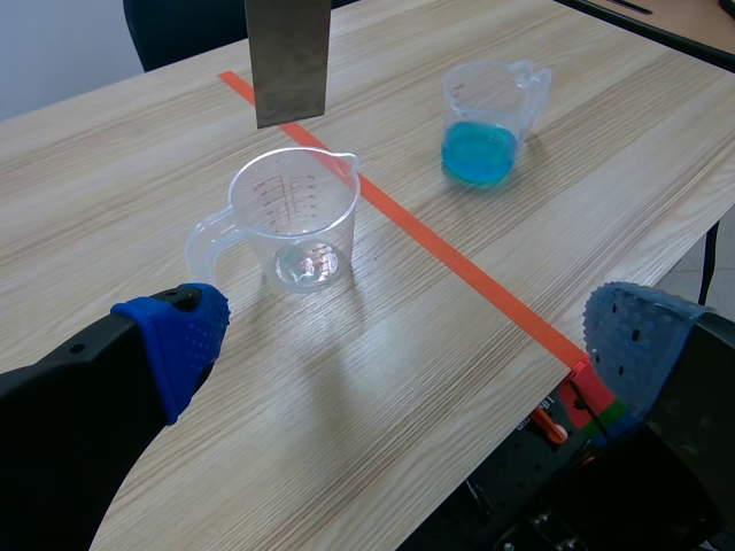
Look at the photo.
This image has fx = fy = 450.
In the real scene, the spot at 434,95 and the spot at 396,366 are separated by 37.0 centimetres, point to point.
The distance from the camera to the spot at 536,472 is 49.3 centimetres.
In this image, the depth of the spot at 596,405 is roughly 31.9 centimetres.
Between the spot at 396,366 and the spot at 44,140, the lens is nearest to the spot at 396,366.
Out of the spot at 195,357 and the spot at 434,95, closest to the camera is the spot at 195,357.
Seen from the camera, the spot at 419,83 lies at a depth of 57.1 centimetres.
